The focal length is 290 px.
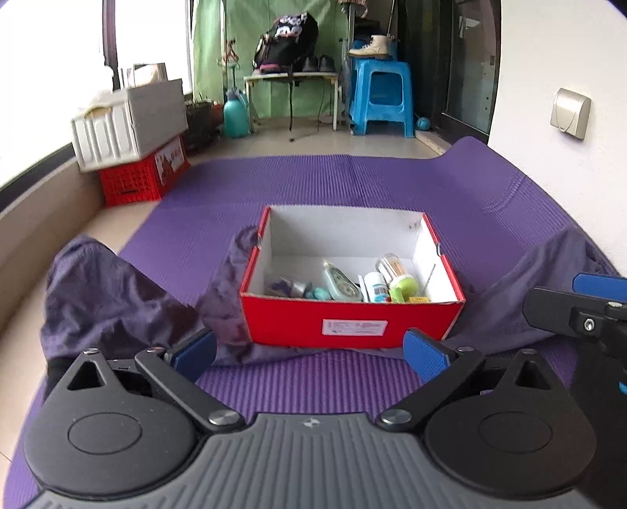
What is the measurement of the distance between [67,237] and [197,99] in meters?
1.315

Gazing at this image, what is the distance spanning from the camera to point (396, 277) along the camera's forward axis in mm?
460

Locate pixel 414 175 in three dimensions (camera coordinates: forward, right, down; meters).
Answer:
(0.945, 0.359, -0.291)

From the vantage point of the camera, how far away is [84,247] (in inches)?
13.50

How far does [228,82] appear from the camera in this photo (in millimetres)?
1434

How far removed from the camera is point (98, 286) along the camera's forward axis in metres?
0.340

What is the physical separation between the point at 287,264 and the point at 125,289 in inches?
11.32

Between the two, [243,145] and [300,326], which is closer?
[300,326]

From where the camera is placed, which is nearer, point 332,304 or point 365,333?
point 332,304

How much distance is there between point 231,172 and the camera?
0.979 m

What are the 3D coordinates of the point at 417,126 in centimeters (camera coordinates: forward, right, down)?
(144.4, 59.9, -74.8)

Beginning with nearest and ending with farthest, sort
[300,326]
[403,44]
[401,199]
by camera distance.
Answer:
[300,326] < [401,199] < [403,44]

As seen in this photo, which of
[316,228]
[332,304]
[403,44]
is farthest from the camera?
[403,44]

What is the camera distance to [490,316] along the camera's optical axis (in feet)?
1.277

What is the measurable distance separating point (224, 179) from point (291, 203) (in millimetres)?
308

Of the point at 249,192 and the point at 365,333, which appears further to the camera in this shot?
the point at 249,192

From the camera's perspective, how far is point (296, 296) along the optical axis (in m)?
0.448

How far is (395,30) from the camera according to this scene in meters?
1.598

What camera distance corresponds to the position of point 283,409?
1.098 feet

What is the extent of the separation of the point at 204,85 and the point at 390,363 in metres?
1.862

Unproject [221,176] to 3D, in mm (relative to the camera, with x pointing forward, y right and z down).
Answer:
(963, -312, -291)

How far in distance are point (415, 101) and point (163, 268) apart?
1.644 m

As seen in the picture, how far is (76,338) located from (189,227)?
437mm
